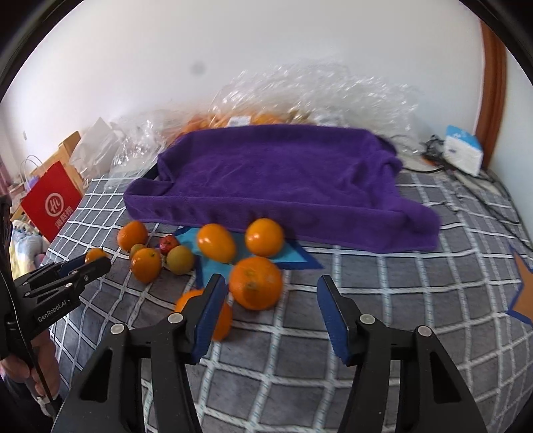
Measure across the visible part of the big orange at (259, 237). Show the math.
Physical span ≈ 3.3 cm
Edges: (245, 237), (283, 237)
Apparent span = 283 - 245 = 38 px
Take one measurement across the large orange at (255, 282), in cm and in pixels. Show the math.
Physical span ≈ 4.0 cm
Edges: (255, 256), (255, 309)
Apparent span = 309 - 256 = 53 px
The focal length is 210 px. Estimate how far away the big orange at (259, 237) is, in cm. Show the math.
Depth = focal length · physical span / apparent span = 210 · 3.3 / 38 = 18.2 cm
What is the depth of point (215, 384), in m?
0.110
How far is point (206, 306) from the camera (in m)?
0.080
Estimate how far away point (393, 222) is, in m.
0.156
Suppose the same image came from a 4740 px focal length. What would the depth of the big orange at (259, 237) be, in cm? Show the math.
Depth = focal length · physical span / apparent span = 4740 · 3.3 / 38 = 411.6 cm
